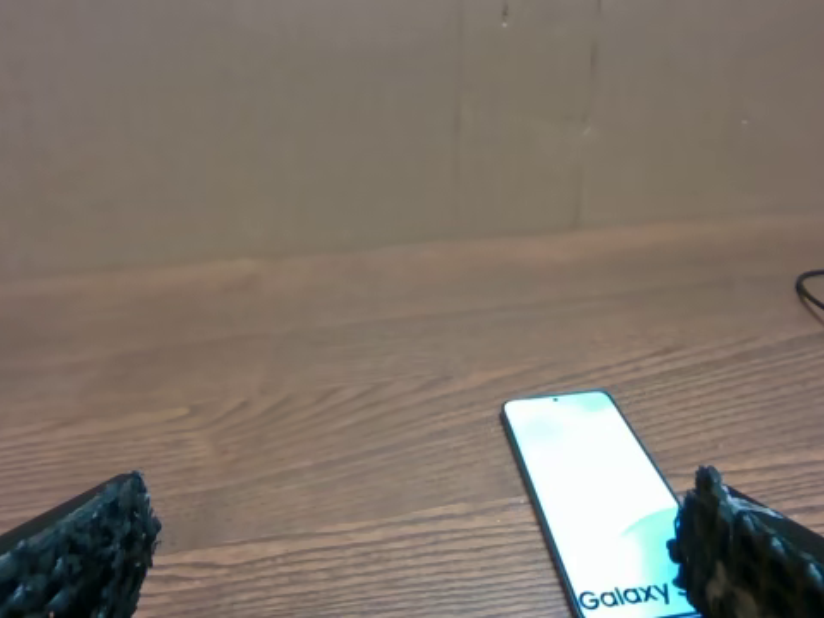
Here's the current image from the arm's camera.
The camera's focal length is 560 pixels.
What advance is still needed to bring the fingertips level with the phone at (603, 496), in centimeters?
Around 15.6cm forward.
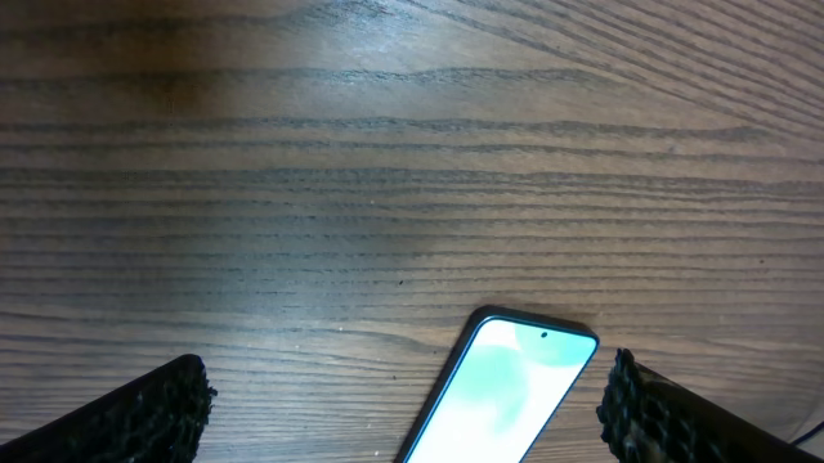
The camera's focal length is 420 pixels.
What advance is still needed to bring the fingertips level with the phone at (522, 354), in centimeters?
Around 8.6cm forward.
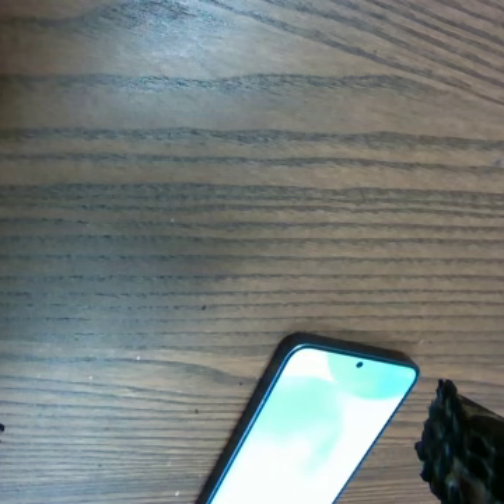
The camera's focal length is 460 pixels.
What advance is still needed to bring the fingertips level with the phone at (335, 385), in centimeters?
Around 8.6cm forward.
